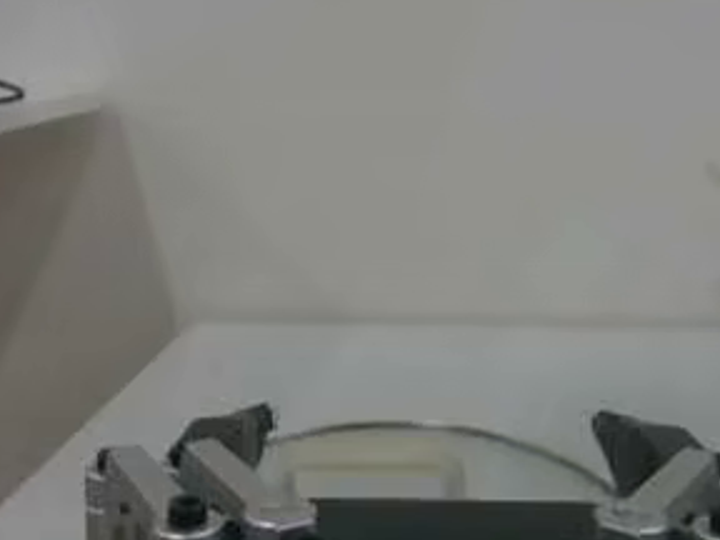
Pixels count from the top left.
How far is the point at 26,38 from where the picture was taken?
72.2 centimeters
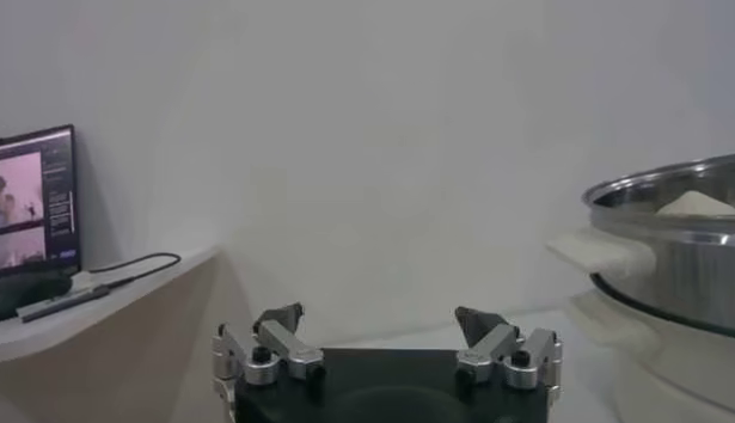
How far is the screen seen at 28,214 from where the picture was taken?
65.3 centimeters
